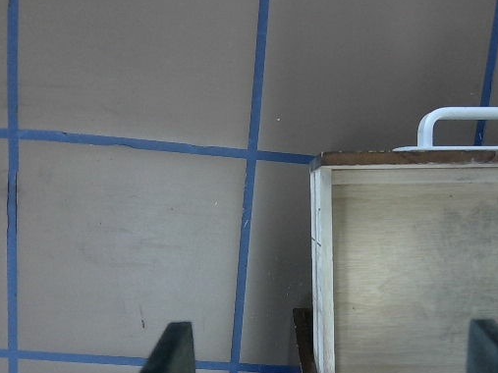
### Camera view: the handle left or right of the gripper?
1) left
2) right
2)

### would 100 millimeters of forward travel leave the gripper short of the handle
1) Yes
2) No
1)

